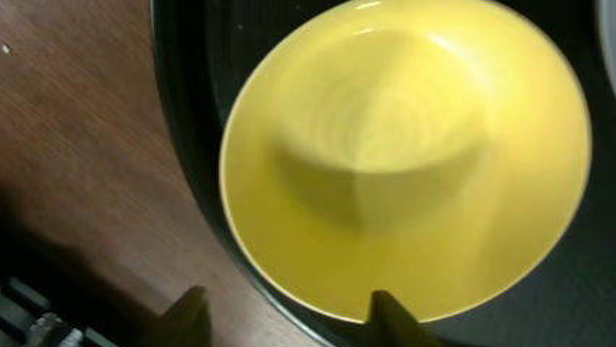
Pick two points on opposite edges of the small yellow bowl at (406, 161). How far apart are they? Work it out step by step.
Actual span ≈ 11.7 cm
Edge pixels: (222, 154), (589, 154)
Apparent span = 589 - 222 = 367 px
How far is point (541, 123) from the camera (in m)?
0.159
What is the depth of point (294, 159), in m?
0.198
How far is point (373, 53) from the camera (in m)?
0.181
